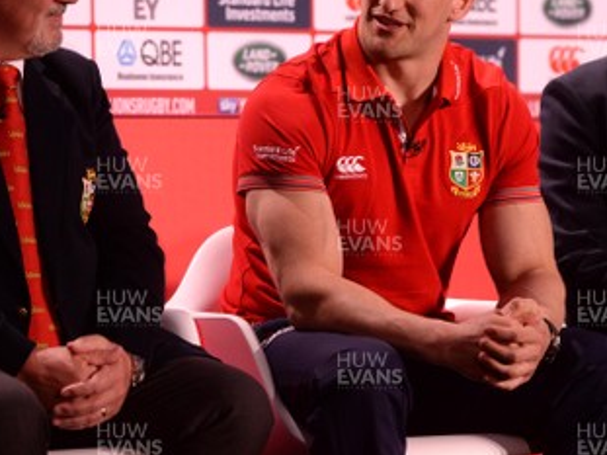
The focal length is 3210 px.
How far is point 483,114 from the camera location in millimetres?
7045

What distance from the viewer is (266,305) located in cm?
692

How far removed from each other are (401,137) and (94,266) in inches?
30.6

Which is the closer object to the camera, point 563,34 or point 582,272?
point 582,272

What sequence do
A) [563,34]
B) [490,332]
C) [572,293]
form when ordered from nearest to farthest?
1. [490,332]
2. [572,293]
3. [563,34]

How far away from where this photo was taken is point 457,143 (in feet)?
22.8

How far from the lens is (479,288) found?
30.0ft

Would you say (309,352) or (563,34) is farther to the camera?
(563,34)

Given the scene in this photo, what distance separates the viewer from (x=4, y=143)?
630 cm

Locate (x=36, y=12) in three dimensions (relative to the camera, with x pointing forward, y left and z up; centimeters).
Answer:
(634, 53, 42)

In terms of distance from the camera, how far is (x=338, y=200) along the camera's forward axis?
22.1 feet

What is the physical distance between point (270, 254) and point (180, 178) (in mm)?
2042

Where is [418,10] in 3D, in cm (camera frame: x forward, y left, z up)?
(690, -25, 47)

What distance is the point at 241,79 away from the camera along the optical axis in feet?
28.2

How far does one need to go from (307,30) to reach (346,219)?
1.99 m

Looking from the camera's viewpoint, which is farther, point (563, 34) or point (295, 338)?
point (563, 34)

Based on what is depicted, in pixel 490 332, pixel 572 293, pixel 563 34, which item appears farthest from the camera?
pixel 563 34

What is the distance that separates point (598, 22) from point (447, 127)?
2283 mm

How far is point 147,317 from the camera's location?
6.54m

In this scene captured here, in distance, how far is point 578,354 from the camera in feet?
21.1

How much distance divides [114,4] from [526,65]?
1318 mm

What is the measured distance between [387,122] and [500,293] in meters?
0.47

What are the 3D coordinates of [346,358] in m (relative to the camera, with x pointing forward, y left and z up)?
(6.05, -0.08, -0.25)
